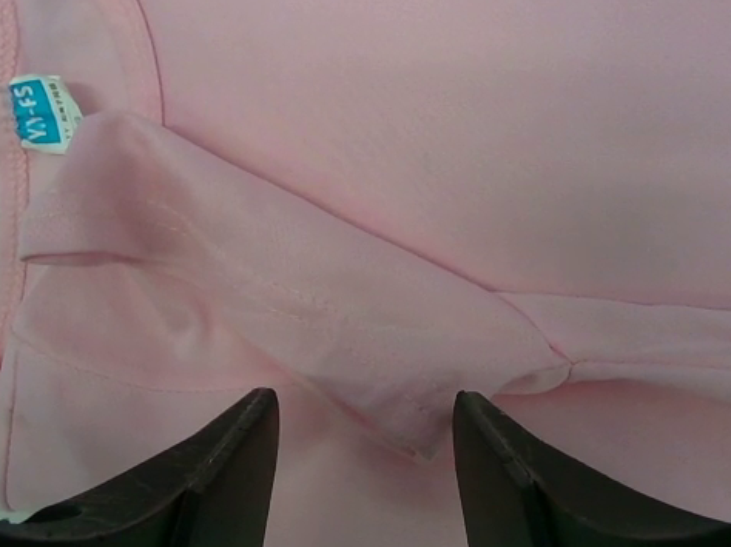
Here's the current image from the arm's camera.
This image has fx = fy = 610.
The small pale blue neck label stays where it is. Does the pink cloth near 370,185 need to be moved left or right to reach it?
Answer:
left
Would a 0.2 m advance of the gripper push its fingertips past the spot where they're even with the small pale blue neck label?
Answer:
yes
